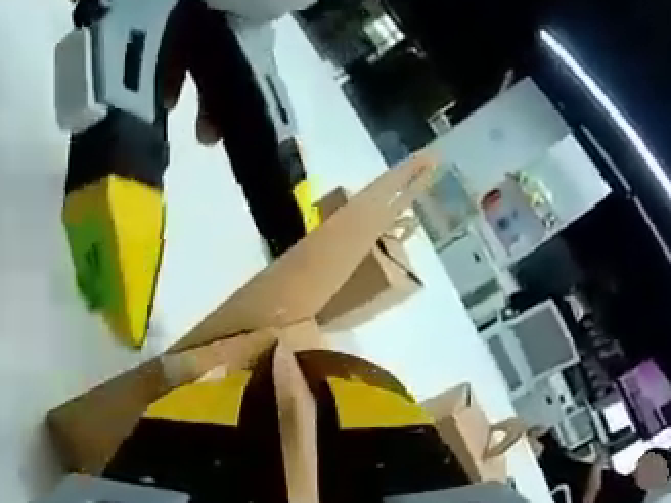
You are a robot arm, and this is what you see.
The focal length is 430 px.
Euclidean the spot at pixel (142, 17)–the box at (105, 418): 0.14 m
